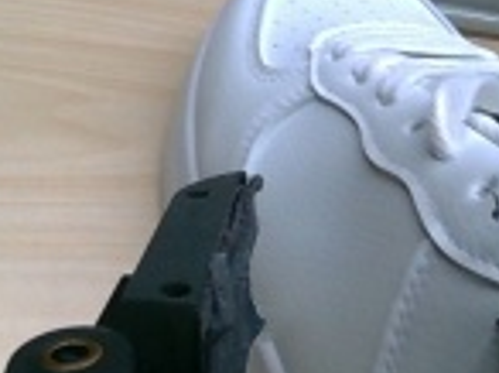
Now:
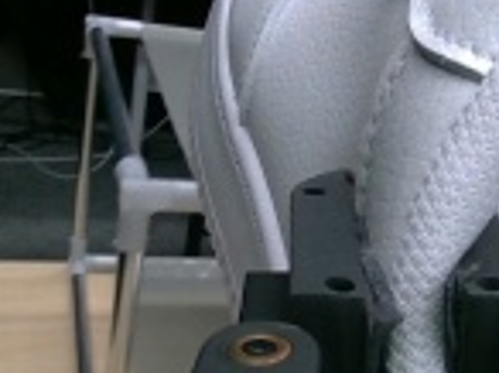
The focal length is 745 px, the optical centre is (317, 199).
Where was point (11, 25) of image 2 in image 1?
out of view
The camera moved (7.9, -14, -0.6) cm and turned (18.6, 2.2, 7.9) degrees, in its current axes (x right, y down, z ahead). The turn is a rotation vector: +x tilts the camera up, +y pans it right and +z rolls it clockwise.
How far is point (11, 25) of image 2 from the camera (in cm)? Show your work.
Match in image 1: out of view, so can't triangulate
Depth by eye: about 216.8 cm
